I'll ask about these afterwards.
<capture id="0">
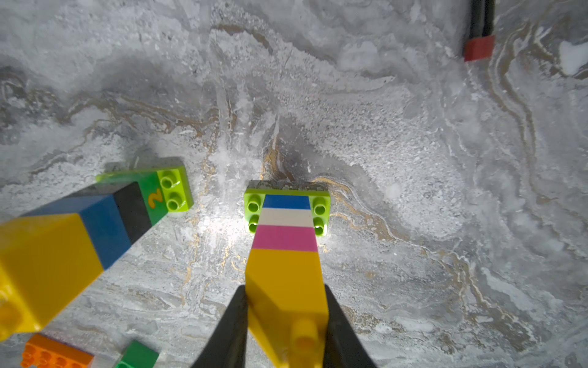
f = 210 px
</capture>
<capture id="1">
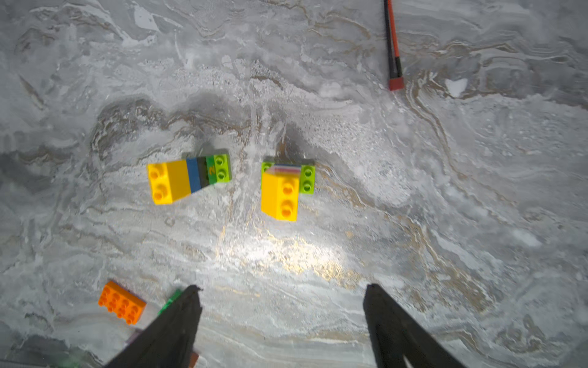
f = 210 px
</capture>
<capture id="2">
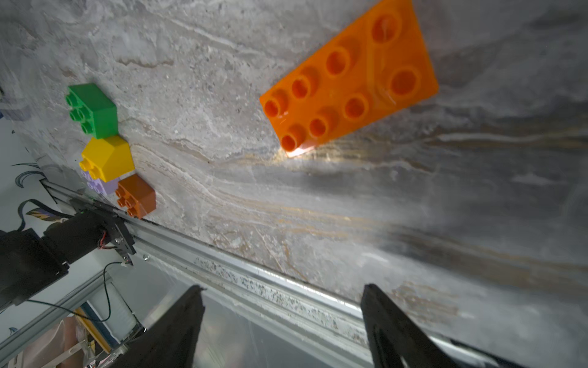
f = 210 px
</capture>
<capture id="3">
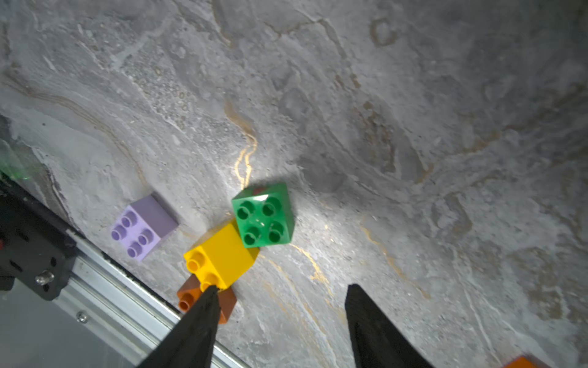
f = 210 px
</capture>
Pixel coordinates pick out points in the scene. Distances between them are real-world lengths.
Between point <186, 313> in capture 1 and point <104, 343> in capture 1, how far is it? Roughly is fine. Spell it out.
forty centimetres
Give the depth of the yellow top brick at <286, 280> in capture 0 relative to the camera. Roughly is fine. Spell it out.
eight centimetres
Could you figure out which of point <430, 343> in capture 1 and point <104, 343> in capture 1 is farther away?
point <104, 343> in capture 1
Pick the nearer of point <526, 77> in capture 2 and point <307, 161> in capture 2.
point <526, 77> in capture 2
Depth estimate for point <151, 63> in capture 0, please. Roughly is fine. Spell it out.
thirteen centimetres
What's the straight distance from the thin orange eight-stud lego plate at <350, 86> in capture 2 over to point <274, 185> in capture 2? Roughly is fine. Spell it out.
seven centimetres
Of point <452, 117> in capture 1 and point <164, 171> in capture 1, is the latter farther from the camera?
no
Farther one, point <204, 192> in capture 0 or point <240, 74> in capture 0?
point <204, 192> in capture 0
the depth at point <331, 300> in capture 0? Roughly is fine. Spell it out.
eight centimetres
